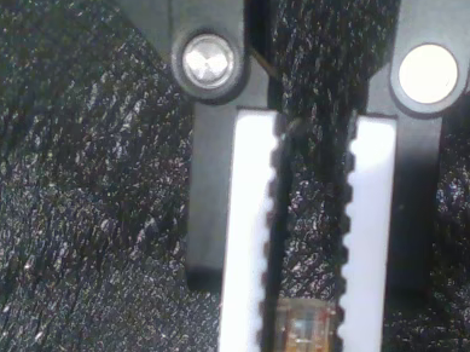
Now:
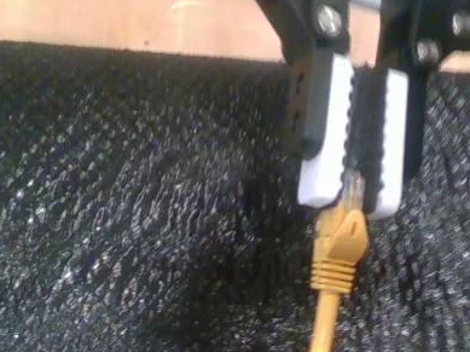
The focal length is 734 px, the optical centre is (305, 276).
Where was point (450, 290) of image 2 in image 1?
out of view
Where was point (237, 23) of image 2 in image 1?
out of view
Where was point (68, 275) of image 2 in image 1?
[152, 221]
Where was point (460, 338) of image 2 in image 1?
out of view
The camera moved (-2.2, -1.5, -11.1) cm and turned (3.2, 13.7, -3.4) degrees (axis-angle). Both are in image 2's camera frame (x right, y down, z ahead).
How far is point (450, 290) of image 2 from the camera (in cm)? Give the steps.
Same point in image 1: out of view, so can't triangulate
Depth by eye ≈ 51.4 cm
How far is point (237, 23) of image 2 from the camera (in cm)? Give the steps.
Same point in image 1: out of view, so can't triangulate
Depth by eye ≈ 64.5 cm
